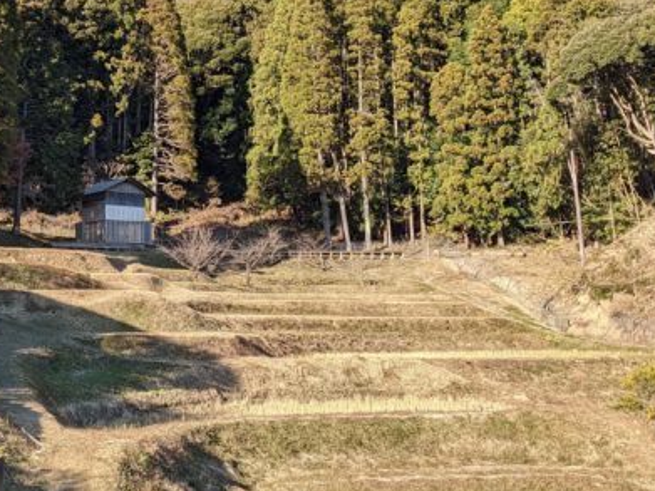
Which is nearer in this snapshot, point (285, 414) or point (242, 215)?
point (285, 414)

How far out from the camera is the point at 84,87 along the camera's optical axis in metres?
51.3

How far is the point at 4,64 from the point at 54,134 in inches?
488

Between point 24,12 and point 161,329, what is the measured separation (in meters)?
29.1

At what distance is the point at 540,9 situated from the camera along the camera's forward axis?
44.8 m

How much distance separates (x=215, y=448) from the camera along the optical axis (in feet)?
63.1

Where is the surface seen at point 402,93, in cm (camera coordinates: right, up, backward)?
(377, 789, -4760)

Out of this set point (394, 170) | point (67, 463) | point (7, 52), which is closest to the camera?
point (67, 463)

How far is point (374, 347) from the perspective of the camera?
29305 mm

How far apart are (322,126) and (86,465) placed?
32.2 m

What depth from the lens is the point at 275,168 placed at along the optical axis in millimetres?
48786

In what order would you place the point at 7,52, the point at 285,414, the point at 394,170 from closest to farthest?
the point at 285,414, the point at 7,52, the point at 394,170

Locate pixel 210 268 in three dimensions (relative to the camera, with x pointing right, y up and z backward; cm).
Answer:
(-512, -101, -3929)

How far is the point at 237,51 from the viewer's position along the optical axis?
58.7 meters

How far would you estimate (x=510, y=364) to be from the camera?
28859mm

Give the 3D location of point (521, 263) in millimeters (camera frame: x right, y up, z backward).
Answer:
(8121, -731, -40517)

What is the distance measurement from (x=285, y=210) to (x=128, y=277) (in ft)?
64.0

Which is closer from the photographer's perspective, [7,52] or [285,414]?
[285,414]

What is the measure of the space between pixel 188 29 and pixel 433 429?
141 ft

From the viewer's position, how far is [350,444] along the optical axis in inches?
822

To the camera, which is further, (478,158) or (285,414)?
(478,158)

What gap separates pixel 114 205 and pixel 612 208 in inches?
868

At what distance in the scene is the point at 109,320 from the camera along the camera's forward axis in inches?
1092
